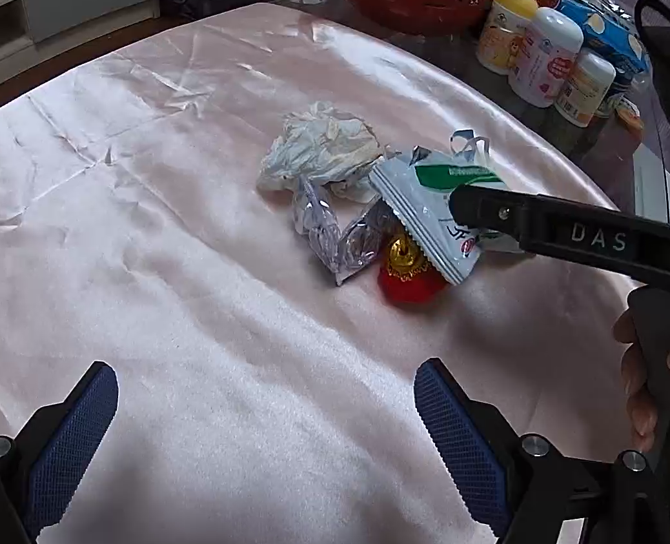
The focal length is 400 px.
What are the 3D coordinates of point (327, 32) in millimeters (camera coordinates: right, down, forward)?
(1, -227, 331)

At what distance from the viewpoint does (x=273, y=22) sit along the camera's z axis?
0.341m

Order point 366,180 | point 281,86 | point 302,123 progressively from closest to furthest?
1. point 302,123
2. point 366,180
3. point 281,86

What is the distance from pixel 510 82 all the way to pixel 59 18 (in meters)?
1.303

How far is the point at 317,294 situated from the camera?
0.194 meters

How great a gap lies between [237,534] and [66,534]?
7.2 cm

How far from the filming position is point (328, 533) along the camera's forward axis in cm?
13.6

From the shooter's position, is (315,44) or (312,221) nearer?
(312,221)

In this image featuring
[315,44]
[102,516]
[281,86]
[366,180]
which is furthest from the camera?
[315,44]

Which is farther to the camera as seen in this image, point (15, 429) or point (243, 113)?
point (243, 113)

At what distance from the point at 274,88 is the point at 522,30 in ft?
0.949

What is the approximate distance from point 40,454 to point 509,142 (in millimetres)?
331

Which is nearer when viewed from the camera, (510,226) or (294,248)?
(510,226)

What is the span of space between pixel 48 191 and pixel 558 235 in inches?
10.56

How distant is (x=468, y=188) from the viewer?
170mm

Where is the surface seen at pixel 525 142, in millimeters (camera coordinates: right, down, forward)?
(155, -99, 280)

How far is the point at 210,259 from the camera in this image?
19.2cm

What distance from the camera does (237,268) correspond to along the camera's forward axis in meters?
0.193

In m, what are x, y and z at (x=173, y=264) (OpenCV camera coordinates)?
(-0.079, -0.003, 0.186)

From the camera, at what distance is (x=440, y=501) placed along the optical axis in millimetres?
151

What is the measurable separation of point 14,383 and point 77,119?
19.9 centimetres

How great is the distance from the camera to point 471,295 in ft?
0.695

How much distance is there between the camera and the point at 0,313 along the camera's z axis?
14.8 cm
